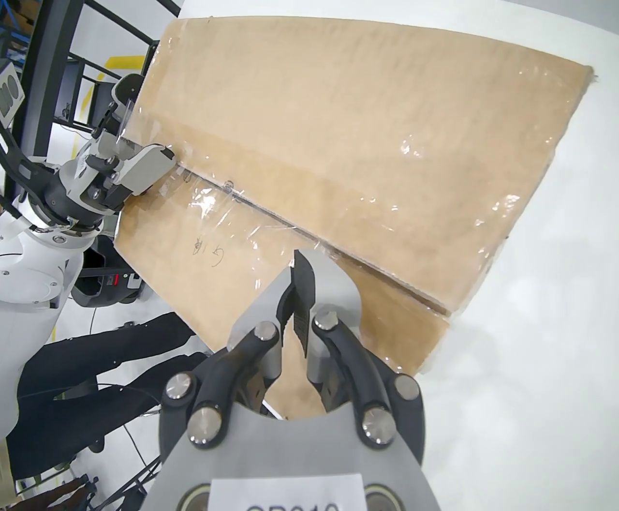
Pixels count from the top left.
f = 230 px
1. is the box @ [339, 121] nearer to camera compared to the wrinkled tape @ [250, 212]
Yes.
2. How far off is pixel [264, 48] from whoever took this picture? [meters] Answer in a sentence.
Relative to the camera, pixel [264, 48] sits at a depth of 0.154 m.
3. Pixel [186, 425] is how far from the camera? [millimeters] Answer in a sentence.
The distance from the camera to pixel [186, 425] is 62 mm.
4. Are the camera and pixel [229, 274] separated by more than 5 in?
Yes.
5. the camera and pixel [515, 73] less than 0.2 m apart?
Yes.
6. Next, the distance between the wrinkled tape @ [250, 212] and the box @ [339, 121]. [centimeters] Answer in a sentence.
Measured point to point, the wrinkled tape @ [250, 212] and the box @ [339, 121] are 8.2 cm apart.
